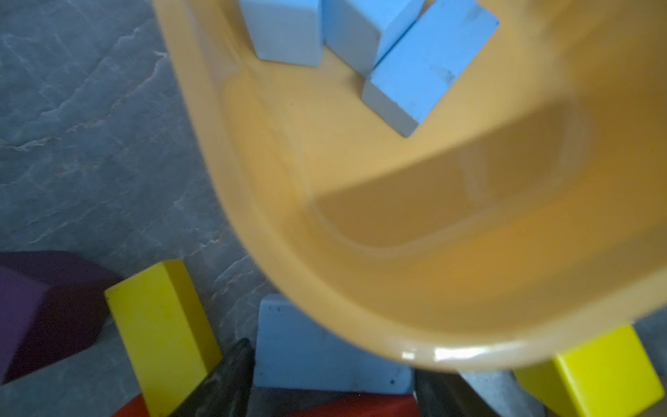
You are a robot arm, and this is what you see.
To approach the light-blue block at (418,71) from the side facing the purple block at (66,304), do I come in from the right or left, in the camera view? left
In image terms, which way, right or left, should the gripper shift to go from the light-blue block at (418,71) over to the yellow block at (158,315)? left
If objects in the photo were listed from top to bottom, which of the red block at (378,403) or the purple block at (66,304) would come later? the red block
If the yellow block at (158,315) slid sideways at a constant speed, which way, left or right, would get it out of the photo later? right
